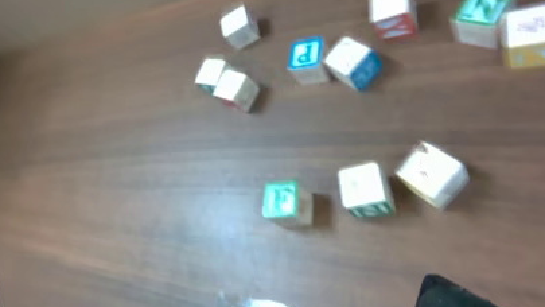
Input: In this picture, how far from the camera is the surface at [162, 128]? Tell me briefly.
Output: The camera is 49.6 cm from the surface at [162, 128].
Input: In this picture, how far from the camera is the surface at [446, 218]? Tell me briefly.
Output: The camera is 32.4 cm from the surface at [446, 218].
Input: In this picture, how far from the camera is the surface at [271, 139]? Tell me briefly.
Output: The camera is 41.8 cm from the surface at [271, 139].
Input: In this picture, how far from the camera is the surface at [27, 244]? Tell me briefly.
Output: The camera is 53.7 cm from the surface at [27, 244].
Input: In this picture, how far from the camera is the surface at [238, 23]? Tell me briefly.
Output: The camera is 45.8 cm from the surface at [238, 23].
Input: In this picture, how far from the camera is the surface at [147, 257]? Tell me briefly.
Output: The camera is 43.4 cm from the surface at [147, 257].
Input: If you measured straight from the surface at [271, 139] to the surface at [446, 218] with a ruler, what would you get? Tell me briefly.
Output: 16.4 cm
